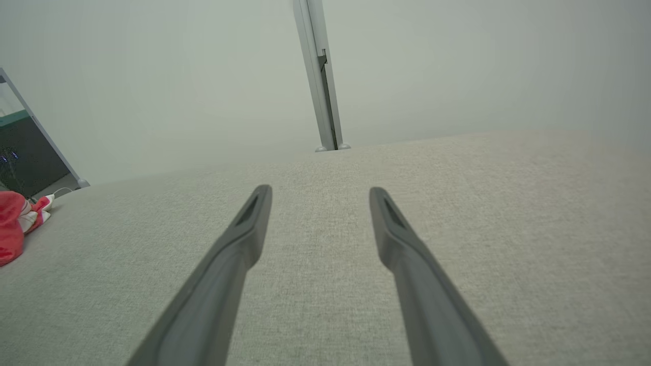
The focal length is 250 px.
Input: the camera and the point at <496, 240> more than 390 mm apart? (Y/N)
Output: N.
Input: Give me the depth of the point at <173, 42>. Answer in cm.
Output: Approximately 64.9 cm.
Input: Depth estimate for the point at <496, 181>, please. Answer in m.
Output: 0.275 m, roughly.
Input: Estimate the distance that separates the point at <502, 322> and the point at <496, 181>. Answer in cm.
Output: My estimate is 16.8 cm.
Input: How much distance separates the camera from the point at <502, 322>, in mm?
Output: It's 156 mm away.
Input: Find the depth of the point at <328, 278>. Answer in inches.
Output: The camera is 8.1 in from the point at <328, 278>.
